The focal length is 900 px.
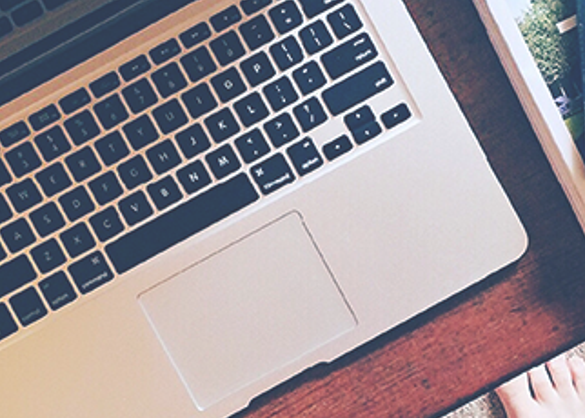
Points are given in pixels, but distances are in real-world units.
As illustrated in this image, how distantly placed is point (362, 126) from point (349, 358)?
0.53ft

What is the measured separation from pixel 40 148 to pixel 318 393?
251mm

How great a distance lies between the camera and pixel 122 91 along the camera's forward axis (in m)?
0.60

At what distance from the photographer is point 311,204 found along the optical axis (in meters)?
0.59

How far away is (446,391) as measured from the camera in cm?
62

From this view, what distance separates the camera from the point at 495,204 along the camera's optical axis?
60 centimetres

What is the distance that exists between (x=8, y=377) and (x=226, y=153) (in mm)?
207

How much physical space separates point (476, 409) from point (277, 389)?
482 millimetres

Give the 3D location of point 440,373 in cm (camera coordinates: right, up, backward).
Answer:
(10, -11, -63)

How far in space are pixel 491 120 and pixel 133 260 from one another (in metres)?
0.26

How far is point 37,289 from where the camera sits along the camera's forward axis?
60cm

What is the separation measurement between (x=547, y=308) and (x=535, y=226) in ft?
0.19

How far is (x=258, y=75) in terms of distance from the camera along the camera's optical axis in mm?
591

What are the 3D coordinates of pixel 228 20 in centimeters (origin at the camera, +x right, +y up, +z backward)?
(-4, 13, -59)

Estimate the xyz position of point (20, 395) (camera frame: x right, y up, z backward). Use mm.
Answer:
(-180, -123, -604)

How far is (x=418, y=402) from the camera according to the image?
63 cm

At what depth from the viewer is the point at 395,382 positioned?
24.6 inches

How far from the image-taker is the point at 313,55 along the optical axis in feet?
1.93
